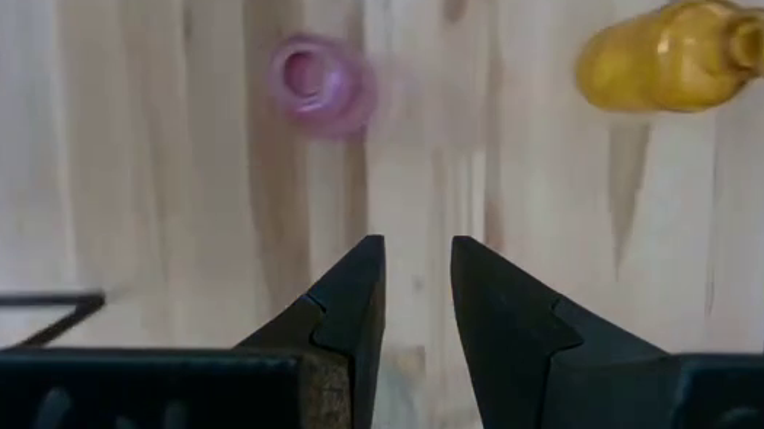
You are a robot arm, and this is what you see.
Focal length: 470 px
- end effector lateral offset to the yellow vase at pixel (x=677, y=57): right 5.8 inches
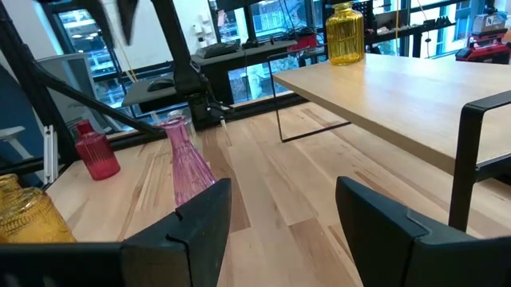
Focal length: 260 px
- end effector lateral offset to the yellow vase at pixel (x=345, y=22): right 5.0 inches
